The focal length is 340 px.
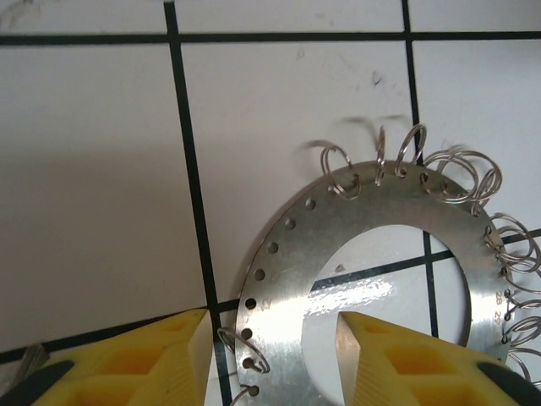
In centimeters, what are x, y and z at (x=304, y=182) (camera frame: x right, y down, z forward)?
(1.4, -0.9, 13.5)

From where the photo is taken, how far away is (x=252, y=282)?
12.9 cm

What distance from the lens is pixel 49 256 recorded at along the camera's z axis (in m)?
0.111

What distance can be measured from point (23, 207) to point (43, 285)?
0.027 metres

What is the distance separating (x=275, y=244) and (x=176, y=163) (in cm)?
4.9

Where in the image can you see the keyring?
(280, 271)

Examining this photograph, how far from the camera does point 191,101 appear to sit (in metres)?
0.121

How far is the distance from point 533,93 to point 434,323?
4.96 inches

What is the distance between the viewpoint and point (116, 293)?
117 millimetres

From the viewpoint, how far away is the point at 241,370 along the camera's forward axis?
130mm

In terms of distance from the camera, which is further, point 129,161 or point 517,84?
point 517,84

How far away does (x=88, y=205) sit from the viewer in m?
0.113

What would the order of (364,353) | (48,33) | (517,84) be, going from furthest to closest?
(517,84) > (48,33) > (364,353)

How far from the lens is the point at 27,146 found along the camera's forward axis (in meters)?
0.107

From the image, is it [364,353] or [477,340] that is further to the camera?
[477,340]

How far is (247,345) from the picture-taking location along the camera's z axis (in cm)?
13.0

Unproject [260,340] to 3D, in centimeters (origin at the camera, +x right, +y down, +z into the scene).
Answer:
(-0.3, 5.4, 13.2)

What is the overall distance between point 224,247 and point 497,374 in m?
0.090
